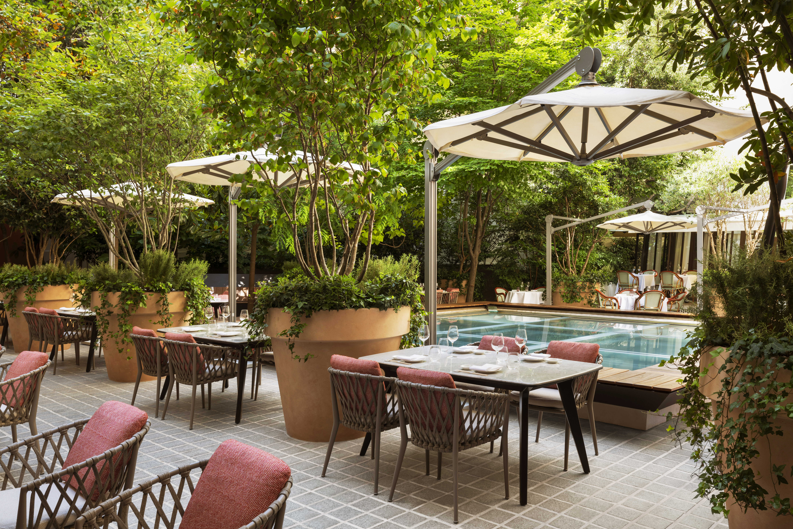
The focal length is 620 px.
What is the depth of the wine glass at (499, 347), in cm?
445.5
